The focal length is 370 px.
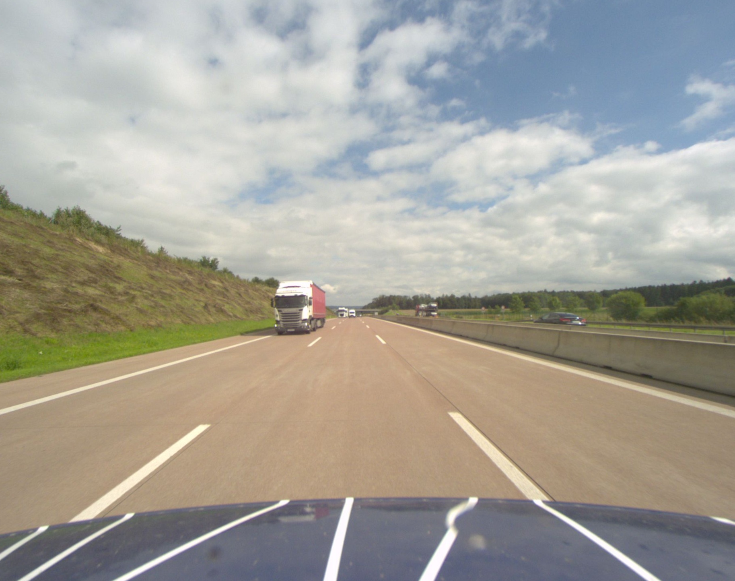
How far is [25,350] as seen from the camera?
1385 centimetres

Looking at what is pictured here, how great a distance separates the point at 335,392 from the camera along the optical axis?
24.3 feet

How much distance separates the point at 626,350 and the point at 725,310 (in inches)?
3526

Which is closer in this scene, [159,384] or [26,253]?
[159,384]

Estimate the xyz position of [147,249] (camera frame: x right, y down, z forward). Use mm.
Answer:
(-30999, -5638, 50308)

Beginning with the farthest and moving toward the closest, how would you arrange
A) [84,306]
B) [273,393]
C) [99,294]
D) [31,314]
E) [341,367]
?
[99,294] → [84,306] → [31,314] → [341,367] → [273,393]

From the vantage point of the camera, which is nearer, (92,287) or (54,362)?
(54,362)

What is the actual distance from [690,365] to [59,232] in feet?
139

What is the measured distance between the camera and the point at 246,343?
2024 centimetres

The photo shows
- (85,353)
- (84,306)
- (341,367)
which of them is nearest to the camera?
(341,367)

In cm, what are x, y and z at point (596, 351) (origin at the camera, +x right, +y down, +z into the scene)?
(577, 158, 951)

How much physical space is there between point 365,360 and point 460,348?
479 cm

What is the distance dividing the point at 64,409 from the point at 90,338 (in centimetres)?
1432

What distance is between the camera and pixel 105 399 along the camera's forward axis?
728 centimetres

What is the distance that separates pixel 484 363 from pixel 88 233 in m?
41.3

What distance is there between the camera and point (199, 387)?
8.24 meters

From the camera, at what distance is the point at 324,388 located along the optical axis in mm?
7852

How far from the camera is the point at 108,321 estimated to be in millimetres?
20907

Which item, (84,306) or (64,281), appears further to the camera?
(64,281)

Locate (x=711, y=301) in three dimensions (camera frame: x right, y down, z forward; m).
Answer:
(64.69, 2.35, 72.54)

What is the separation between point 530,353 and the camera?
41.4 ft

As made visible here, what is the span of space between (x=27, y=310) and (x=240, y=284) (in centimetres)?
6112

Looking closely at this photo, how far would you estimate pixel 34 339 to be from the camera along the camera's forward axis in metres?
15.0
